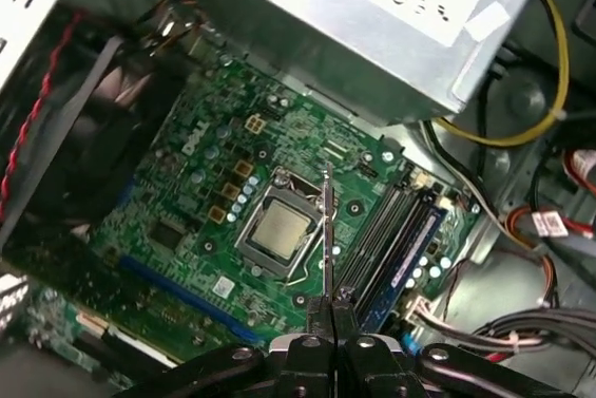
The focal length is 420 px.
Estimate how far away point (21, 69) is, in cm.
14.3
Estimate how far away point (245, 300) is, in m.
0.295
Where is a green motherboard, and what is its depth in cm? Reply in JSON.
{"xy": [229, 173], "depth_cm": 29.3}
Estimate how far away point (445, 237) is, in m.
0.297
